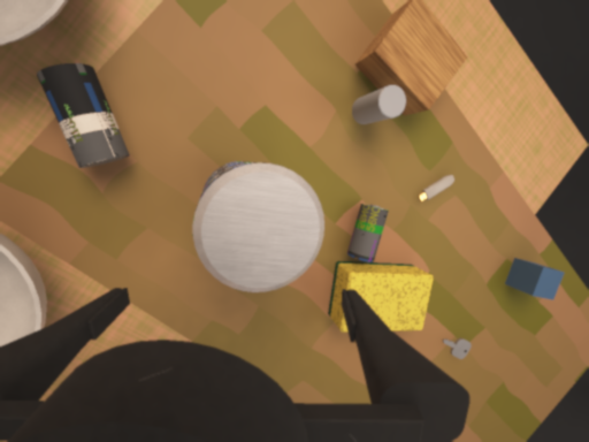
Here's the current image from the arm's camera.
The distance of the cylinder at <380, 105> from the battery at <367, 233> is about 108 millimeters.
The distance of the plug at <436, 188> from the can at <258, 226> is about 227 millimeters.
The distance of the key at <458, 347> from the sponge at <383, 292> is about 159 millimeters.
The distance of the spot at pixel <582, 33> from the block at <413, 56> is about 1413 millimeters.
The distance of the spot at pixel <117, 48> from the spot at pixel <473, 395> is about 520 millimeters.
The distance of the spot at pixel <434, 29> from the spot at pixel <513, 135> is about 160 millimeters.
